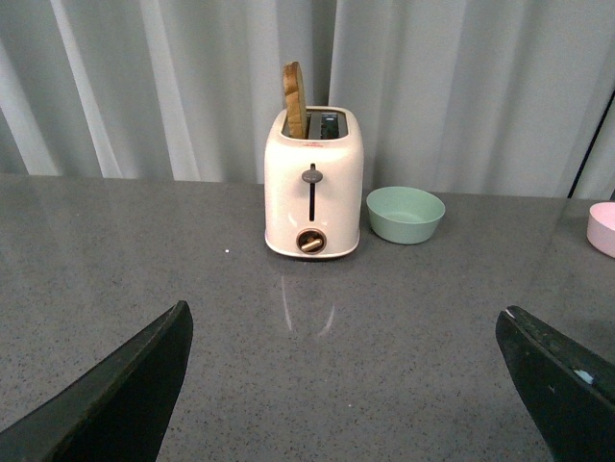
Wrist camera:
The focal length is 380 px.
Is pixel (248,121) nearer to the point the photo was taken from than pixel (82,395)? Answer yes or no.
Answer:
no
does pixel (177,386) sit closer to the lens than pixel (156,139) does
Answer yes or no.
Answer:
yes
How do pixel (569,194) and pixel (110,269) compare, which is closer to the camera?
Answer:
That's pixel (110,269).
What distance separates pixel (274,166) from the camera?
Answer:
It's 46.8 cm away.
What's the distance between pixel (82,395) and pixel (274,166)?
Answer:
They're about 41.7 cm apart.
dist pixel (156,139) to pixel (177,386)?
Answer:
About 74.4 cm.
